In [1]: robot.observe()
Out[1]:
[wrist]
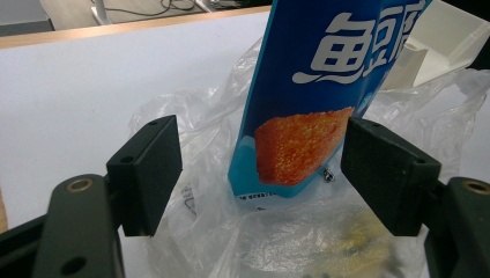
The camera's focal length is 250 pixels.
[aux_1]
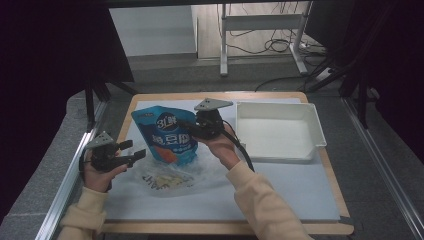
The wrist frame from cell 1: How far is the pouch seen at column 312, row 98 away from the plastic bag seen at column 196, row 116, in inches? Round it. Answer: approx. 6 inches
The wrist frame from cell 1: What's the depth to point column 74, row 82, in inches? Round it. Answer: approx. 11 inches
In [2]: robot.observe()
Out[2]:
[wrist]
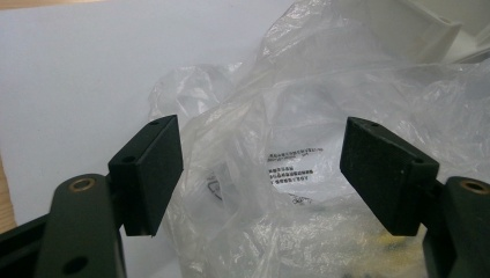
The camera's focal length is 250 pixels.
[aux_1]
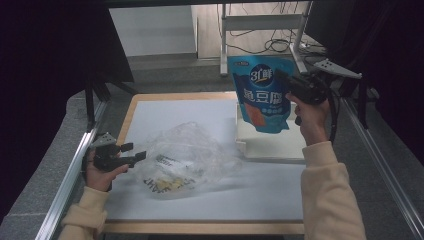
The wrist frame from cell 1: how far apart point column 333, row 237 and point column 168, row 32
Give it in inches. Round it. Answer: approx. 14 inches
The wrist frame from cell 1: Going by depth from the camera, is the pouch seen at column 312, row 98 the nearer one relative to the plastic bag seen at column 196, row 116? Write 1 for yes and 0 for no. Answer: 1
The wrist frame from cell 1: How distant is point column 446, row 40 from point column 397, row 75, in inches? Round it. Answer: approx. 11 inches
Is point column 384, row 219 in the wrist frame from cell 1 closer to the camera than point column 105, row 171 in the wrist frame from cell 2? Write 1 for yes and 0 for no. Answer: 1
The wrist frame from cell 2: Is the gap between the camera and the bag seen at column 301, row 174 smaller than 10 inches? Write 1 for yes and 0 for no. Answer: 1
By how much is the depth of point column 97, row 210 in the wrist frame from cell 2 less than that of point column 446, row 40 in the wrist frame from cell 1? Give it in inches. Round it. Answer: 17 inches
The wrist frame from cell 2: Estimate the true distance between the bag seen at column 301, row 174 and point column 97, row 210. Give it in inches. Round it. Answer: approx. 7 inches
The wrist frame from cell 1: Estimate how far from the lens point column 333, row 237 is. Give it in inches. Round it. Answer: approx. 8 inches
